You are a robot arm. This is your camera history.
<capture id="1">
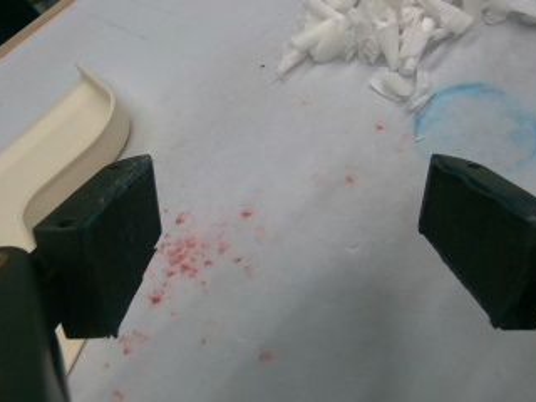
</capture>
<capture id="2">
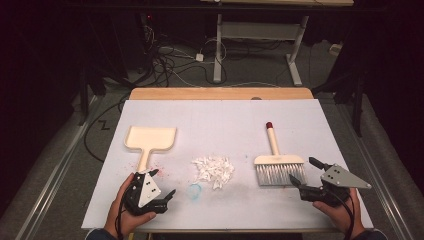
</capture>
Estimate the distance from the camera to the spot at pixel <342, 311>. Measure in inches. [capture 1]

4.8 inches.

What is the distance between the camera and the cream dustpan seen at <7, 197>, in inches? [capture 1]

8.6 inches.

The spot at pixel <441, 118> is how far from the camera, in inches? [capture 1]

5.9 inches.

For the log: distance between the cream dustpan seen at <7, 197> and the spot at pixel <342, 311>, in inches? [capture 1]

8.2 inches.

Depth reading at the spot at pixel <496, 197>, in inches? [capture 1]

3.0 inches.

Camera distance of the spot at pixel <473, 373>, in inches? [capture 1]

4.0 inches.

